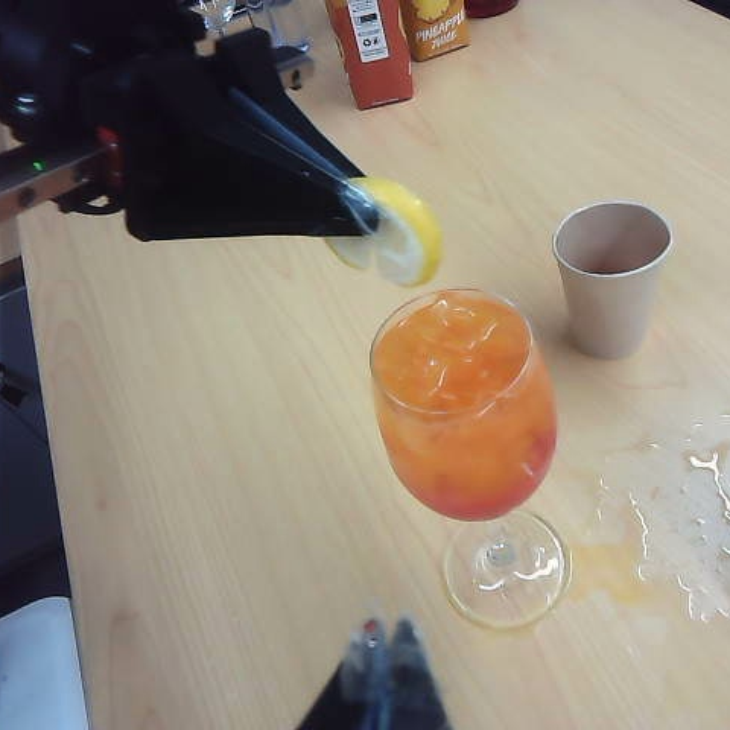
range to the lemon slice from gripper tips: 17 centimetres.
